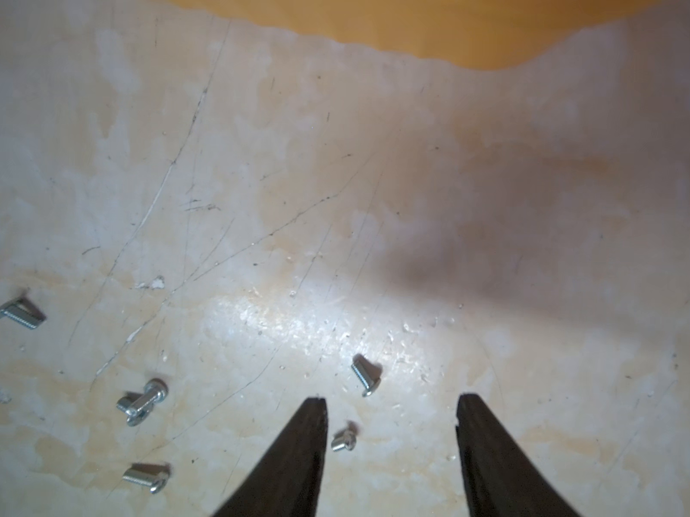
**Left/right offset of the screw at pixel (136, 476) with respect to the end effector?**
left 5.6 inches

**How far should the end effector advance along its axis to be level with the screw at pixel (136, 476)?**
1.2 inches

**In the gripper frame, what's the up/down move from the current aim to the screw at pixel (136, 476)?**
down 3.5 inches

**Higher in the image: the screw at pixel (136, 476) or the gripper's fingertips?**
the gripper's fingertips

